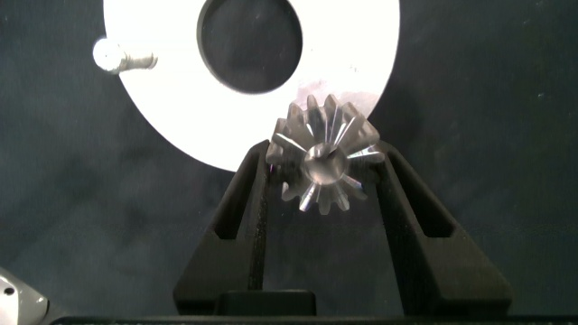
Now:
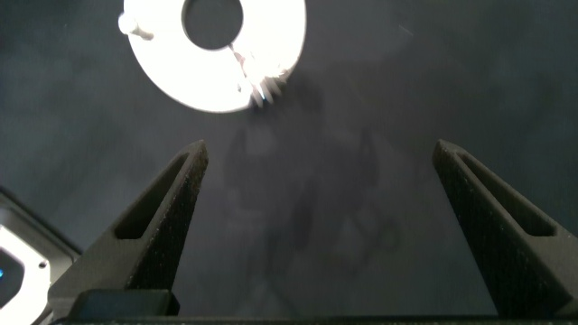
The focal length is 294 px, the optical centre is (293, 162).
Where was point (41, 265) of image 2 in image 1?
[6, 292]
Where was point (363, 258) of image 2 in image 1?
out of view
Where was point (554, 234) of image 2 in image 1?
on the gripper
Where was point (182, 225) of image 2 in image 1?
on the gripper
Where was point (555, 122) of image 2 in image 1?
out of view
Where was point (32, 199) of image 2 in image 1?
out of view
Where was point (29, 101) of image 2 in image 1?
out of view
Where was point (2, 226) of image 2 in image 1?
out of view
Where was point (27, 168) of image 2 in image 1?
out of view
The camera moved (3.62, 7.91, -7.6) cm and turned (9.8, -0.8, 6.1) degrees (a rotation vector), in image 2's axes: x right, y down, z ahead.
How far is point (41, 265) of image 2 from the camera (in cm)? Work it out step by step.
In image 1: (6, 292)
Lens distortion: small
Without the rotation = (6, 292) rotated by (-9.8, 0.8, -6.1) degrees = (3, 389)
Parallax in y = 389 - 265 = 124 px
Pixels from centre = 389 - 162 = 227 px
Depth = (focal length * move down - pixels from centre * move ahead) / parallax = (294 * 7.91 - 227 * (-7.6)) / 124 = (2325.54 - (-1725.2)) / 124 = 4050.74 / 124 = 32.7 cm
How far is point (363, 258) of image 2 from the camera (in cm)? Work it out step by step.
In image 1: out of view, so can't triangulate
Depth ≈ 27.3 cm
